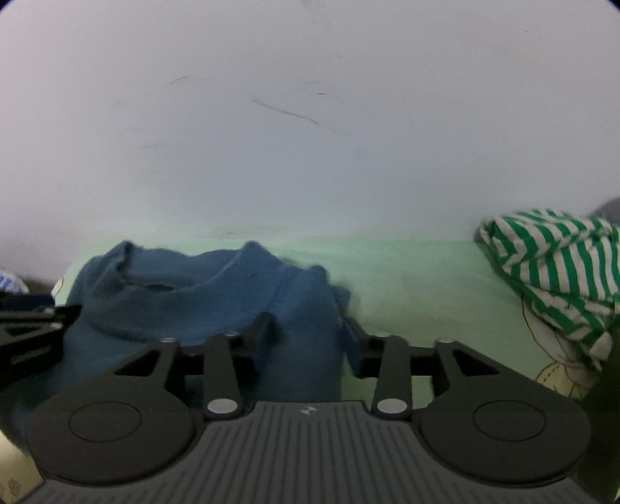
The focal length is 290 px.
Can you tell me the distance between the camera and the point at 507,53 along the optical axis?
0.536 feet

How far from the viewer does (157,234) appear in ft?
1.001

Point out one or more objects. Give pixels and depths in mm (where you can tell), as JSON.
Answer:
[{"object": "sweater", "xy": [202, 302]}, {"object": "green sheet", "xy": [419, 278], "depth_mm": 253}, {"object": "green-and-white striped garment", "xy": [558, 271], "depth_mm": 184}]

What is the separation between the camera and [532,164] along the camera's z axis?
223mm

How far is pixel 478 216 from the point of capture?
10.54 inches

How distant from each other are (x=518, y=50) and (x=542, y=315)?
24.0 centimetres

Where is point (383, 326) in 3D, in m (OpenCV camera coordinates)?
(0.057, 0.058, 0.216)

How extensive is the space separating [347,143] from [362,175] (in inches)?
1.35

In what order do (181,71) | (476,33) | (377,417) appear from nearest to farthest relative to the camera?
(377,417) < (476,33) < (181,71)

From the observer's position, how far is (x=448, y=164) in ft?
0.792

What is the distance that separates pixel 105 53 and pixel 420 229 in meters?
0.378

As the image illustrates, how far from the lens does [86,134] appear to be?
0.237 meters

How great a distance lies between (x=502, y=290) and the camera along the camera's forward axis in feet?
0.781

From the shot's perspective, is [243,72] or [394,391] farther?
[243,72]

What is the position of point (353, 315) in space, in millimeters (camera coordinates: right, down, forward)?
(34, 50, 224)

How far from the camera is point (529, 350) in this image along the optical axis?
18.7 cm

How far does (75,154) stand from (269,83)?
25.7cm

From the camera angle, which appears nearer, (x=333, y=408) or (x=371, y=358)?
(x=333, y=408)
